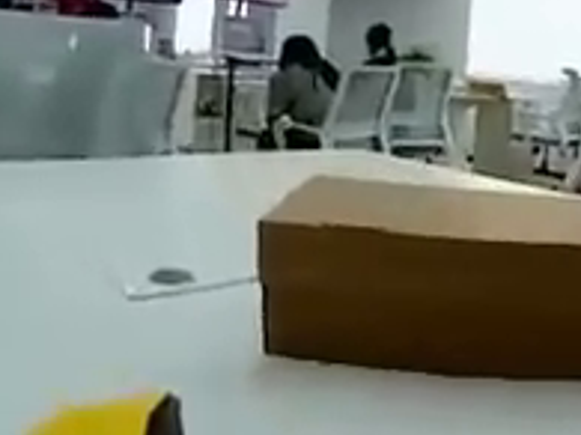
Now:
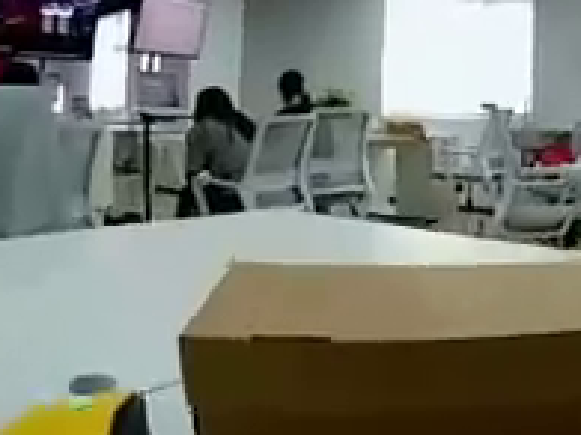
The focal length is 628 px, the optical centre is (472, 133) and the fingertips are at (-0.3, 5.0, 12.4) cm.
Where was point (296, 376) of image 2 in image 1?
[356, 263]
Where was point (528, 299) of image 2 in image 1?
[569, 221]
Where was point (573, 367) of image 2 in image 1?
out of view
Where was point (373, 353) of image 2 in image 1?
[425, 247]
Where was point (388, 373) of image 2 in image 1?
[437, 269]
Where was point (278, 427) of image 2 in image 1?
[336, 310]
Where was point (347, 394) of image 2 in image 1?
[399, 284]
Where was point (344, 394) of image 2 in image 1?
[396, 284]
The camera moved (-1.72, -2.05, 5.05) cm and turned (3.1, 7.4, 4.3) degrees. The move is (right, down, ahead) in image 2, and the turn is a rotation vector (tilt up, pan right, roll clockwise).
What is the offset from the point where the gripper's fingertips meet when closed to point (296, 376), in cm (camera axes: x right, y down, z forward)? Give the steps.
Match in image 1: (356, 263)
Lens distortion: too large to triangulate
Depth: about 29.5 cm
Right of the camera: about -9.0 cm
Down from the camera: about 12.5 cm
From the fingertips = (right, down, depth) - fingertips = (-9.0, 12.5, 29.5) - (-0.3, 5.0, 12.4) = (-8.7, 7.5, 17.1) cm
Would closing now pinch that exact spot? no
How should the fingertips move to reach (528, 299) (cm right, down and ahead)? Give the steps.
Match in image 1: (569, 221)
Lens distortion: small
With the camera's turn undone = (569, 221) rotated by (-3.1, -7.4, -4.3) degrees = (495, 250)
Parallax in y = 250 - 299 = -49 px
Pixels from centre = 250 - 133 = 117 px
Depth = (focal length * move down - pixels from centre * move ahead) / parallax = (628 * (-2.05) - 117 * 5.05) / (-49) = (-1287.4 - 590.85) / (-49) = -1878.25 / (-49) = 38.3 cm
Right of the camera: about 3.5 cm
Down from the camera: about 10.4 cm
From the fingertips = (right, down, depth) - fingertips = (3.5, 10.4, 38.3) - (-0.3, 5.0, 12.4) = (3.8, 5.4, 25.9) cm
Would closing now pinch that exact spot? no
